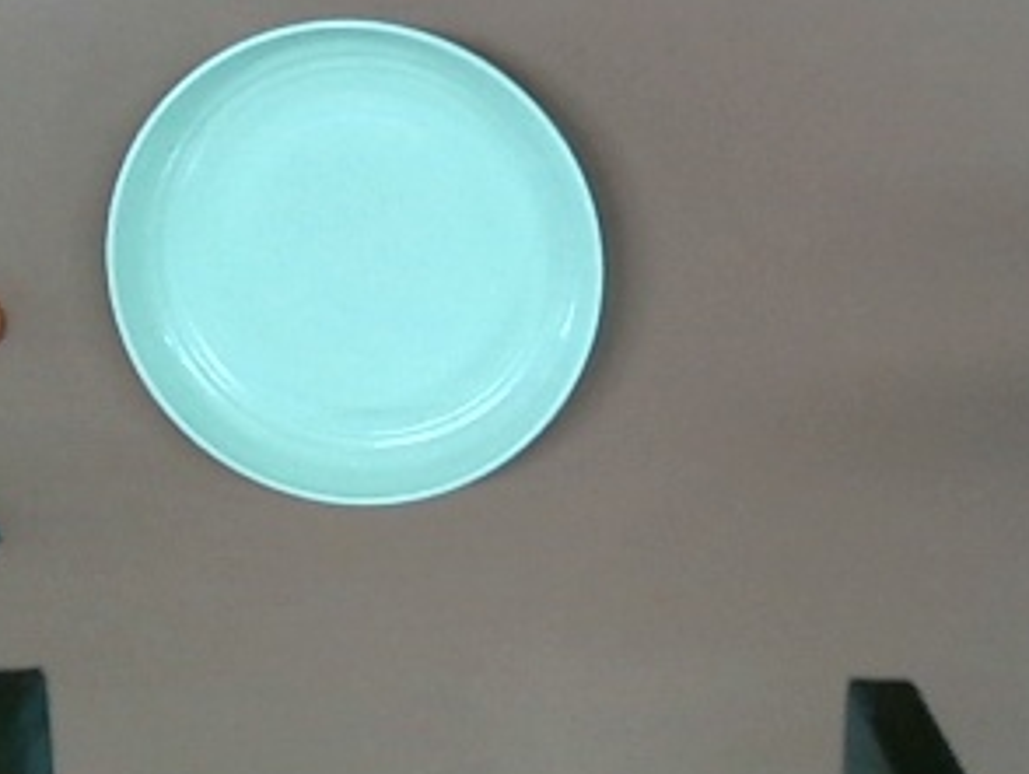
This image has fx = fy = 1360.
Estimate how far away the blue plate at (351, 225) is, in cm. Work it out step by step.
True size: about 19.7 cm
Edge pixels: (110, 262), (600, 262)
Size in the image = 600 - 110 = 490 px
Depth = focal length * true size / size in the image = 1360 * 19.7 / 490 = 54.7 cm
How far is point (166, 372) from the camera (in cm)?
55.8
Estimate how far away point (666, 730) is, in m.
0.605
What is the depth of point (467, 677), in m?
0.604
